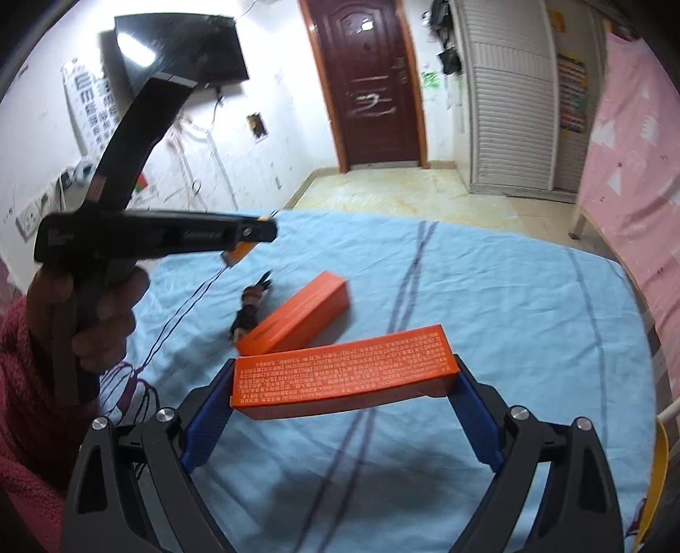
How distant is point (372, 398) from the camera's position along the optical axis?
96mm

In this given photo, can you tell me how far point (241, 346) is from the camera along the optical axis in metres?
0.169

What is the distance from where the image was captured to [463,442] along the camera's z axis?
0.388ft

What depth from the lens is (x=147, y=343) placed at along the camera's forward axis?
0.704 feet

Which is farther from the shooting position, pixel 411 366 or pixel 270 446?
pixel 270 446

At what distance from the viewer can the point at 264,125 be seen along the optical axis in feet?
5.314

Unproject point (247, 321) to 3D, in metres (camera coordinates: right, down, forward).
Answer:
(-0.074, 0.025, 0.197)

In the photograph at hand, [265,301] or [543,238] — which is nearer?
[265,301]

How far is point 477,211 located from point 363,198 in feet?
2.937

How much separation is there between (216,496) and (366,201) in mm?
2049

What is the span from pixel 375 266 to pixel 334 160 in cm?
259.2

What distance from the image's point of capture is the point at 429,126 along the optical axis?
200.0cm

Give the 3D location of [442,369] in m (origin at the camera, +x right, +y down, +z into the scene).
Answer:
(0.039, 0.030, 0.093)

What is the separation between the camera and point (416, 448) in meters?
0.122

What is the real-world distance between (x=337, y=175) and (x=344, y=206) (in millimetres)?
740

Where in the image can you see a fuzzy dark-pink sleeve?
[26,396]

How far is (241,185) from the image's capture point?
1.443 meters
